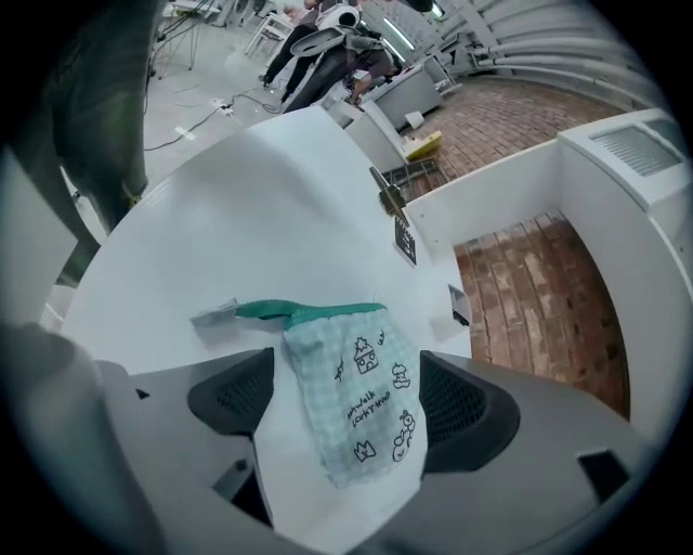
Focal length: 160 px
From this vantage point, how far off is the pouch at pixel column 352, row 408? 10.6 centimetres.
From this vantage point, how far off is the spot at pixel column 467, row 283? 50.6 centimetres.
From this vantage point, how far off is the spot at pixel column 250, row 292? 11.6 centimetres.
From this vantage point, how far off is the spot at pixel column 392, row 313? 24.5 centimetres.
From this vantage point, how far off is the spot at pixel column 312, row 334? 11.5 centimetres.
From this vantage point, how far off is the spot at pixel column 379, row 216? 31.2 centimetres.
